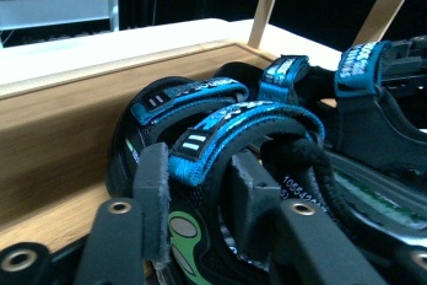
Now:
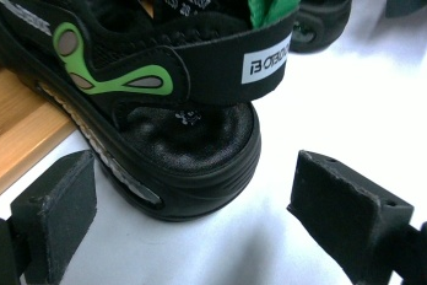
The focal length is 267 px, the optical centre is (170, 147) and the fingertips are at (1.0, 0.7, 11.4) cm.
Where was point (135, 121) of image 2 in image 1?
out of view
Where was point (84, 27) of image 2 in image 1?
[207, 234]
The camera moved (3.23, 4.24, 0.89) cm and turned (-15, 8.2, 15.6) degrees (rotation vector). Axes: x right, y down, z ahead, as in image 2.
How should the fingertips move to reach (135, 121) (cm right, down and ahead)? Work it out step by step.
Same point in image 1: out of view, so can't triangulate
Depth by eye ≈ 11.4 cm
Right of the camera = (x - centre x) · depth / focal length = (135 - 170) · 11.4 / 267 = -1.5 cm
Down from the camera = (y - centre y) · depth / focal length = (121 - 147) · 11.4 / 267 = -1.1 cm
From the fingertips = (right, down, depth) - fingertips = (-1.5, -1.1, 11.4) - (1.0, 0.7, 11.4) = (-2.5, -1.8, 0.0) cm
Between the fingers? maybe
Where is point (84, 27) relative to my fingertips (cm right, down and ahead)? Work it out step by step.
Same point in image 1: (207, 234)
Lens distortion: small
Corrected for the turn = (207, 234) rotated by (15, -8.2, -15.6) degrees = (180, 154)
Parallax in y = 154 - 27 = 127 px
Pixels from centre = 154 - 147 = 7 px
Depth = (focal length · move down - pixels from centre · move ahead) / parallax = (267 · 4.24 - 7 · 0.89) / 127 = (1132.08 - 6.23) / 127 = 1125.85 / 127 = 8.9 cm
Right of the camera = (x - centre x) · depth / focal length = (84 - 170) · 8.9 / 267 = -2.9 cm
Down from the camera = (y - centre y) · depth / focal length = (27 - 147) · 8.9 / 267 = -4.0 cm
From the fingertips = (right, down, depth) - fingertips = (-2.9, -4.0, 8.9) - (1.0, 0.7, 11.4) = (-3.9, -4.7, -2.5) cm
Between the fingers? no
